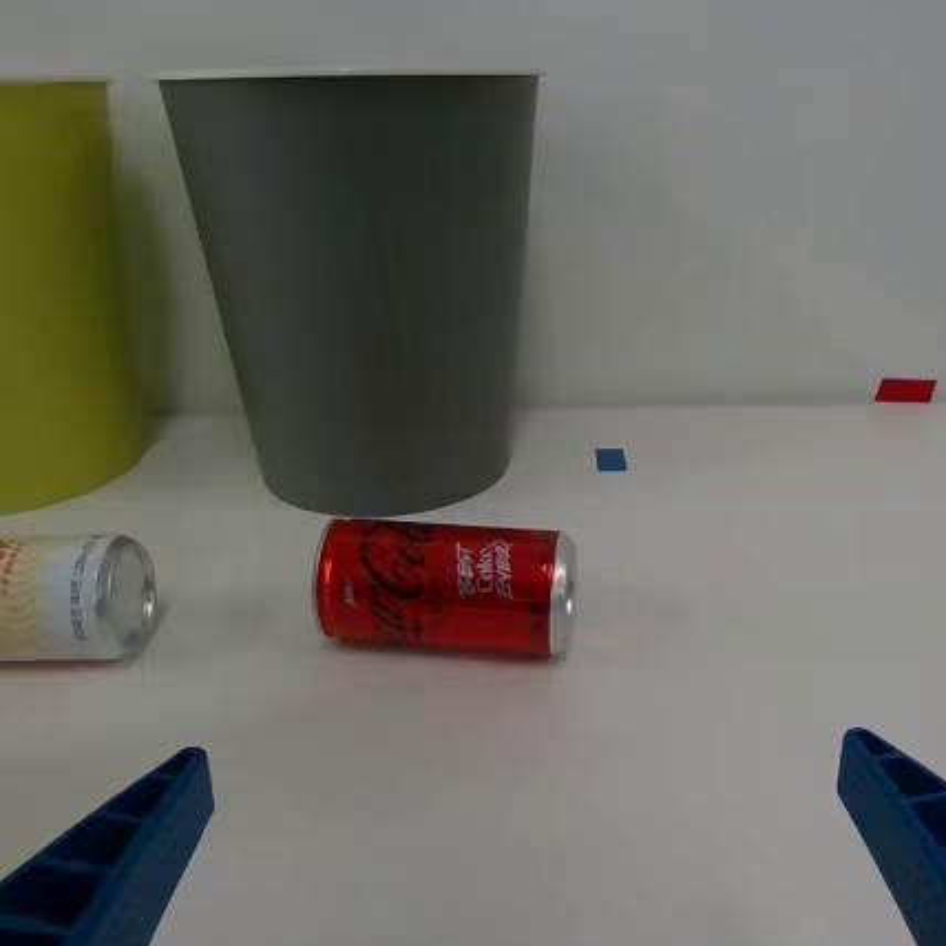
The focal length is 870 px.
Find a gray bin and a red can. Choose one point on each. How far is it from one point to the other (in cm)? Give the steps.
Gray bin: pixel (363, 279), depth ≈ 43.2 cm
Red can: pixel (445, 589), depth ≈ 35.1 cm
Difference across the image ≈ 15.5 cm
Depth difference = 43.2 − 35.1 = 8.1 cm
Straight-line distance = √(difference across the image² + depth difference²) = √(15.5² + 8.1²) = 17.5 cm
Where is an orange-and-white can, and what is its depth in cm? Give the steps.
Pixel: (74, 597)
Edges: (78, 538), (81, 664)
Size in the image = √((81 − 78)² + (664 − 538)²) = 126 px
True size ≈ 5.3 cm
Distance from the camera = focal length × true size / size in the image = 870 × 5.3 / 126 = 36.6 cm
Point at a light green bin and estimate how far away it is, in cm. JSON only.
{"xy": [60, 290], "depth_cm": 47.7}
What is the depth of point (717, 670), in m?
0.366
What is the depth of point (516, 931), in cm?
25.2
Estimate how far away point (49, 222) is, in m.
0.459
